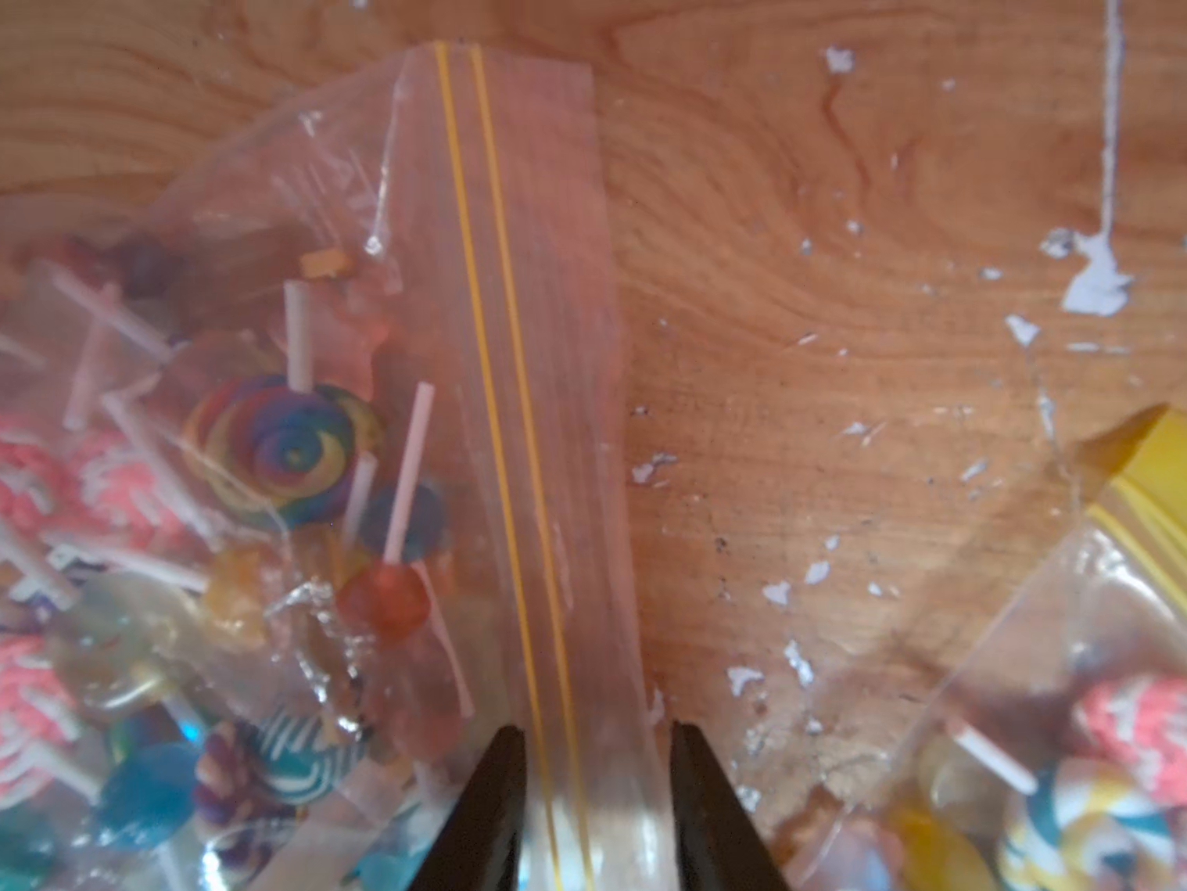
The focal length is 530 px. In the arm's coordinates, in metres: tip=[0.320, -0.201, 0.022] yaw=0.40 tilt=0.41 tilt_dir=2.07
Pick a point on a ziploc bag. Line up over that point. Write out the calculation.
Ziploc bag: pixel (1104, 796)
Where the gripper would land: (591, 722)
Error right in the image: about 0.088 m
Error up in the image: about -0.005 m
Image right, in the arm's axes = (cos(yaw), sin(yaw)) = (cos(0.40), sin(0.40)) = (0.921, 0.389)
Image up, in the arm's axes = (-sin(yaw), cos(yaw)) = (-0.389, 0.921)
Move = error right * image right + error up * image up = 0.088 * (0.921, 0.389) + (-0.005) * (-0.389, 0.921) = (0.083, 0.030) m
Goal = tip + move = (0.320, -0.201) + (0.083, 0.030) = (0.403, -0.171) m
Distance to move = sqrt(0.083^2 + 0.030^2) = 0.088 m
Lined up before moving (within 0.02 m)? 0.088 >= 0.02, so no
